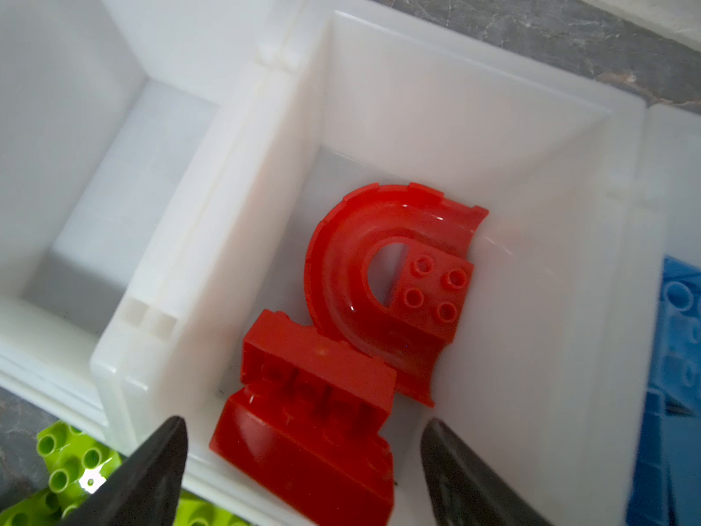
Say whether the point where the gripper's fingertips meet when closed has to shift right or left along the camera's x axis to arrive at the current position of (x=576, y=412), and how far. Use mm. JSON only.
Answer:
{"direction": "right", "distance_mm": 73}

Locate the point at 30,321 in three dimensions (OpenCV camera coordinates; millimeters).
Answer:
(-151, 26, 118)

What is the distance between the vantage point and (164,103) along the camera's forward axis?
170 millimetres

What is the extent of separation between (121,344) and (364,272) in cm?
10.4

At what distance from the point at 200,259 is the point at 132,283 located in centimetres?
2.0

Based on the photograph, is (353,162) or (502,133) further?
(353,162)

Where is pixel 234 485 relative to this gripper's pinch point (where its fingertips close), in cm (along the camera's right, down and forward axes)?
(-2.8, 2.7, 1.1)

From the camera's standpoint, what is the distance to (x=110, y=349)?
0.074m

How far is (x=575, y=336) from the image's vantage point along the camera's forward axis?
93 mm

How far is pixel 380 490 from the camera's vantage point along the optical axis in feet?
0.311

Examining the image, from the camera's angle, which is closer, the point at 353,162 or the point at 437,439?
the point at 437,439

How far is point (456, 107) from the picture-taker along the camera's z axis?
12.8 centimetres

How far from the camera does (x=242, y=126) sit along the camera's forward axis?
0.303 feet

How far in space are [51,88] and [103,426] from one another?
0.147m

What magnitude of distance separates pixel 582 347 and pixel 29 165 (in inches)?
9.11

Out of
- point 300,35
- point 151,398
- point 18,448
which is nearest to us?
point 151,398

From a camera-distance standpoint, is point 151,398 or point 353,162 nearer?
point 151,398

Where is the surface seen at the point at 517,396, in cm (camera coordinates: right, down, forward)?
(5.1, 3.9, 10.1)

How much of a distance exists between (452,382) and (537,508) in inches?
2.22

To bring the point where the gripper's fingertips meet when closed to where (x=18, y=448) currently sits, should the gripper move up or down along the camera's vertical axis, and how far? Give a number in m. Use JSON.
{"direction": "down", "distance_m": 0.038}

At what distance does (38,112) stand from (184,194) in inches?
4.36

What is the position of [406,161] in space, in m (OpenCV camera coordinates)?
(0.028, -0.050, 0.163)

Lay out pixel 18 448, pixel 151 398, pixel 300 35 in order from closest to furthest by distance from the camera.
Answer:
1. pixel 151 398
2. pixel 300 35
3. pixel 18 448

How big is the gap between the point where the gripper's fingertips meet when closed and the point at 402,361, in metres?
0.069

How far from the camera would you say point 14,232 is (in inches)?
4.92

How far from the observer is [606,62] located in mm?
224

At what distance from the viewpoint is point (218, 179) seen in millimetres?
87
